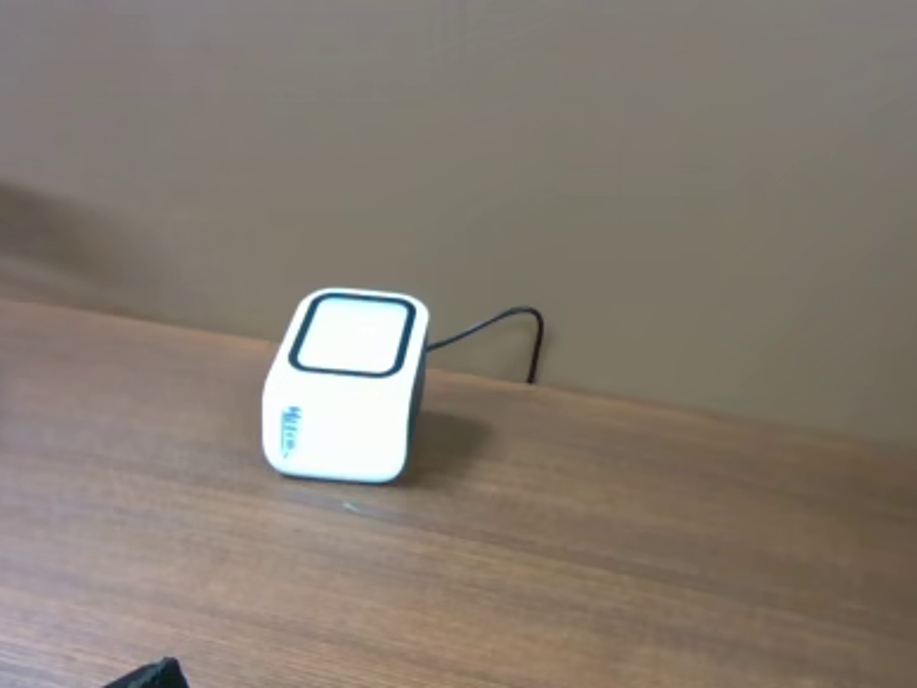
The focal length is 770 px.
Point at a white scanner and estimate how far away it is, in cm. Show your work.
Location: (343, 388)
Endpoints: (267, 377), (422, 392)
Apparent size = sqrt((422 - 267)^2 + (392 - 377)^2) = 156 px
Real size ≈ 9.4 cm
Distance from the camera = focal length * real size / apparent size = 770 * 9.4 / 156 = 46.4 cm
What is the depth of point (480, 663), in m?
0.35
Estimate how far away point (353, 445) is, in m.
0.47
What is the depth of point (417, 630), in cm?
36.7
